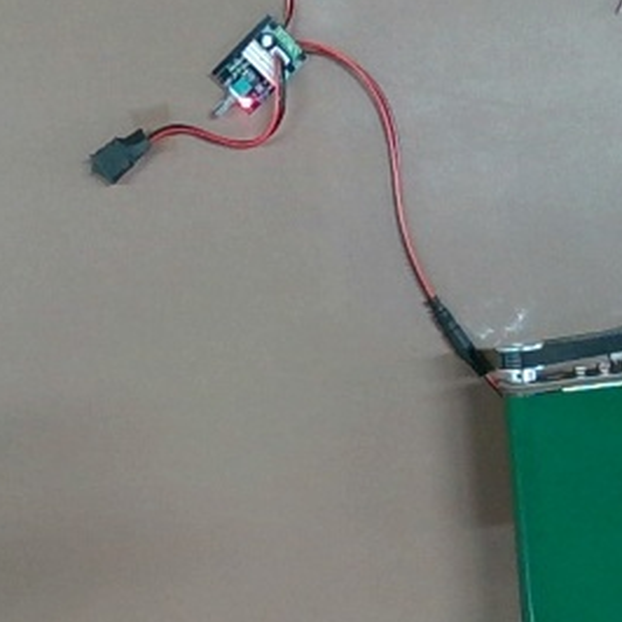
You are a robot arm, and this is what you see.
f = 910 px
**Would you mind estimating how wide the small circuit board at (x=270, y=54) is? Answer in cm.**
3.5 cm.

**What length does the small circuit board at (x=270, y=54) have? Answer in cm.**
6.1 cm.

**Tell me how far into the scene the small circuit board at (x=270, y=54) sits, measured from the camera. Answer in cm.**
54.9 cm.

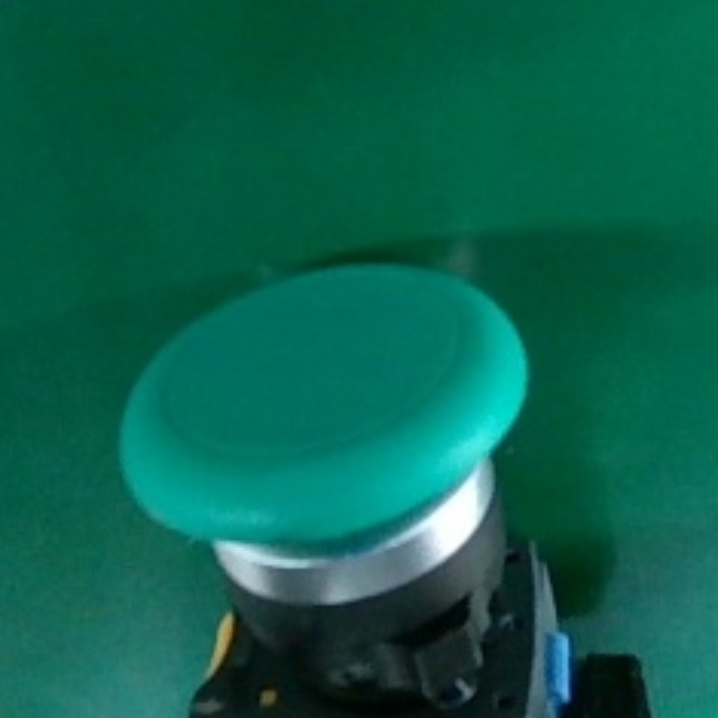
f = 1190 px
**Would you mind estimating how wide the green-capped button at (x=319, y=407) is? Answer in cm.**
3.9 cm.

**Tell me how far into the scene the green-capped button at (x=319, y=407) sits, measured from the camera. Answer in cm.**
11.2 cm.

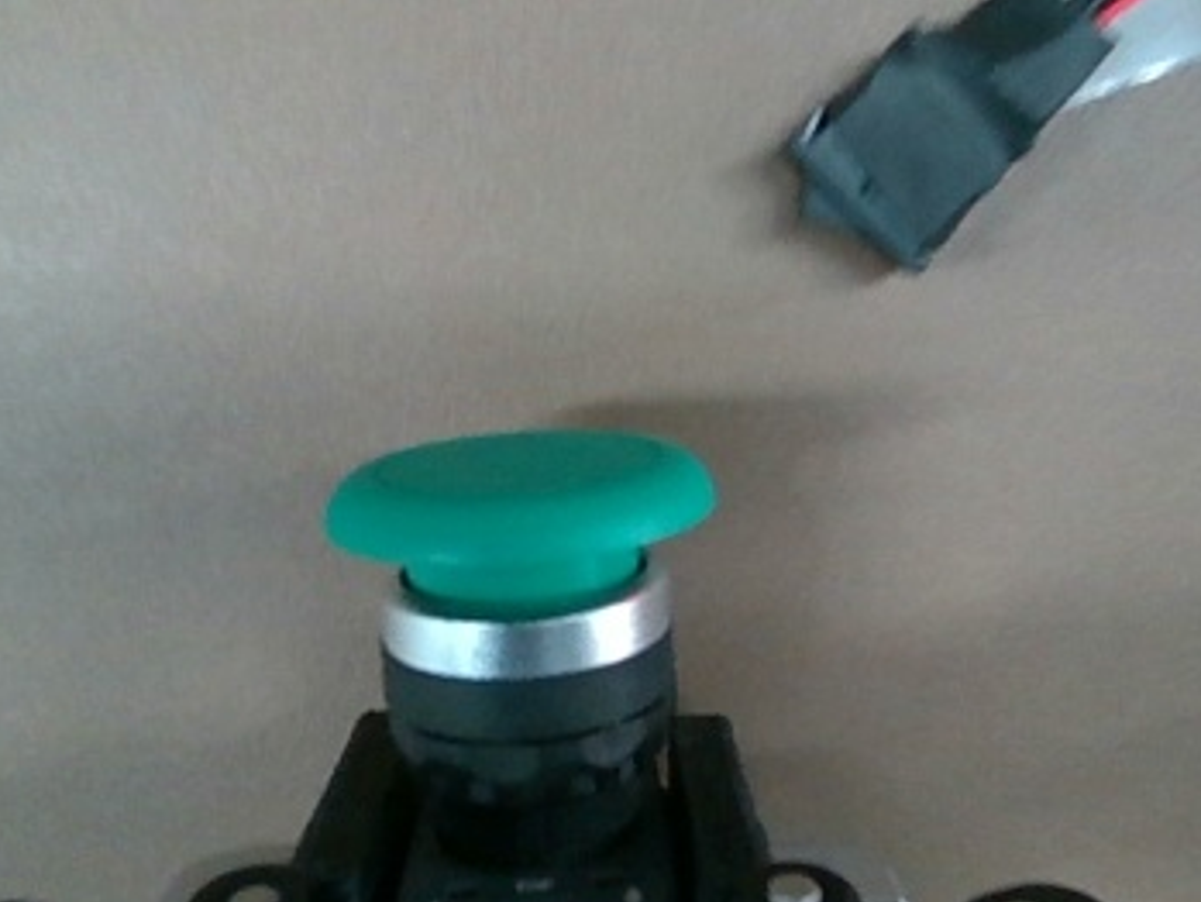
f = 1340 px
**Tell me how far into the scene the green cap at (x=504, y=521) sits, measured from the camera. Answer in cm.**
12.7 cm.

